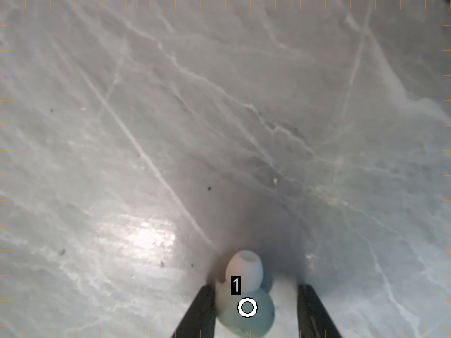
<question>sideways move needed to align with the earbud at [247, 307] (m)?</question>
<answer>Left 0.002m.</answer>
